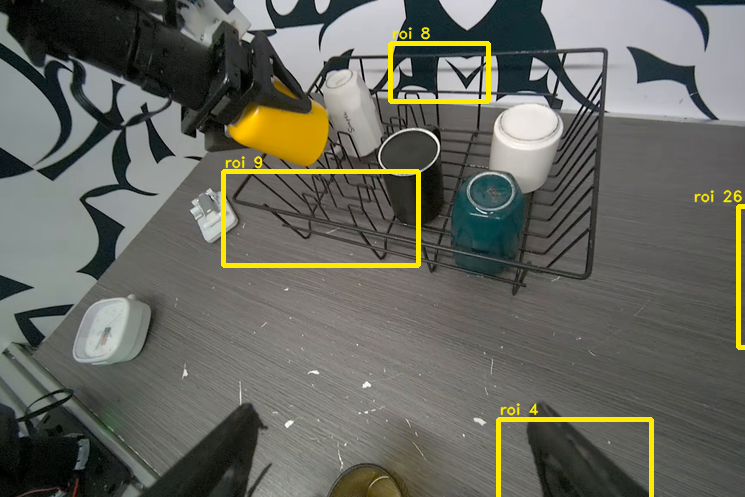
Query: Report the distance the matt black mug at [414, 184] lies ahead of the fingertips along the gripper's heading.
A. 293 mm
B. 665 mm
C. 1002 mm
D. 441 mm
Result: A
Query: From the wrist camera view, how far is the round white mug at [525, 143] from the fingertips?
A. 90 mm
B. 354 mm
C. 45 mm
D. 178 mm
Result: B
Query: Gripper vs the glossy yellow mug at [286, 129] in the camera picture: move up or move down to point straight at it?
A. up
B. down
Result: A
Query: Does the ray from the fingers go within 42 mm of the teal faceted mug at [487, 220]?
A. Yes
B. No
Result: B
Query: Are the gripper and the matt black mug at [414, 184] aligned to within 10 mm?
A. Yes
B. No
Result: B
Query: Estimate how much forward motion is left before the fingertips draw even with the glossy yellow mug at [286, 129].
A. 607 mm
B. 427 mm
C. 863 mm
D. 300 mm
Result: D
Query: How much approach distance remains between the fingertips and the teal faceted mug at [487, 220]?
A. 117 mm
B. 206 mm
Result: B
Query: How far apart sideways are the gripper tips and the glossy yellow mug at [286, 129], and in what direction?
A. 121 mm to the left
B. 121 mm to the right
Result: A
